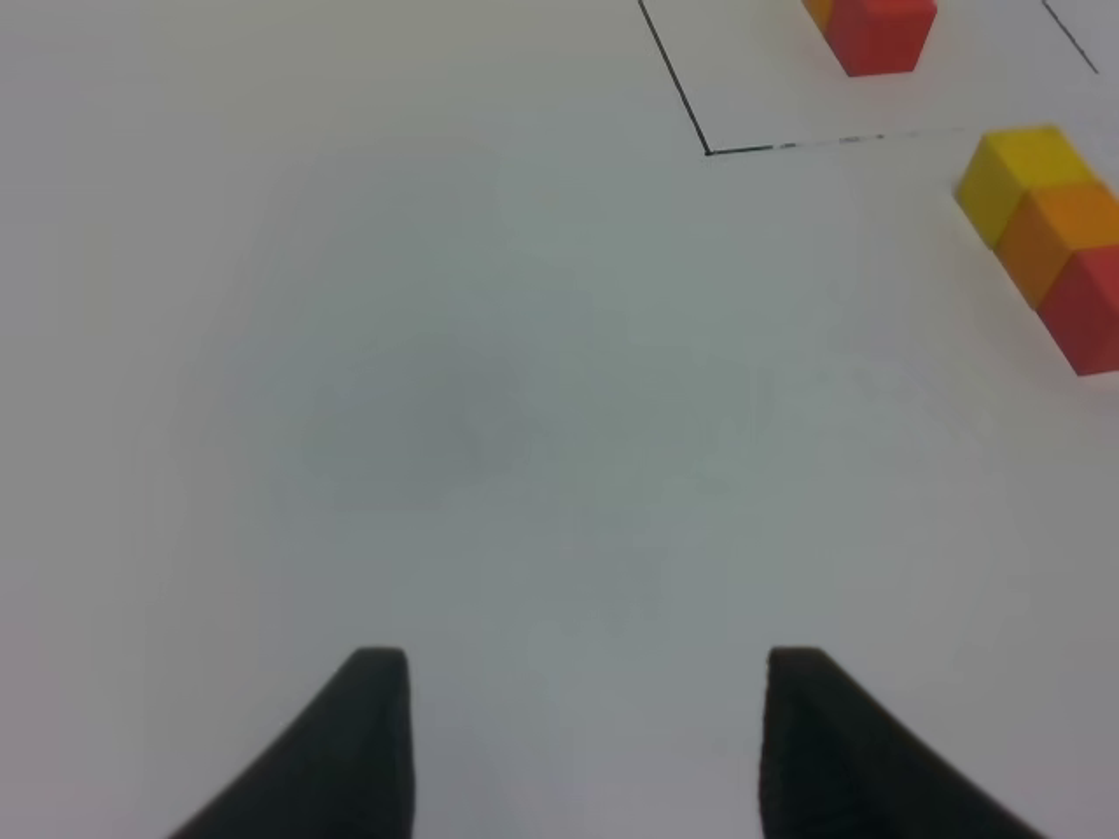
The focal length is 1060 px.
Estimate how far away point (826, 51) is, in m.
0.605
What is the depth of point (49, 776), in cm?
32.4
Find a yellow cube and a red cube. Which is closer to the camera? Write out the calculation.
Yellow cube: at (1016, 161), depth ≈ 49.4 cm
Red cube: at (876, 35), depth ≈ 57.8 cm
Comparison: 49.4 < 57.8
Closer: yellow cube
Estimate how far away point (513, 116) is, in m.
0.549
